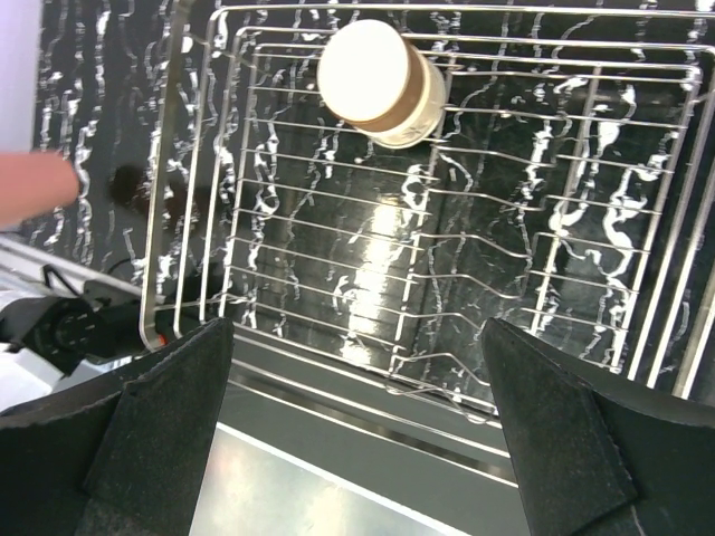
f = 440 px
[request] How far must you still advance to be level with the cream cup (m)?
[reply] about 0.198m
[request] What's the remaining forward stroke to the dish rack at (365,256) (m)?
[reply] about 0.204m
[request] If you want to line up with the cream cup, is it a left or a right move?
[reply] right
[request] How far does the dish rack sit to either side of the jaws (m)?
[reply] right 0.006m
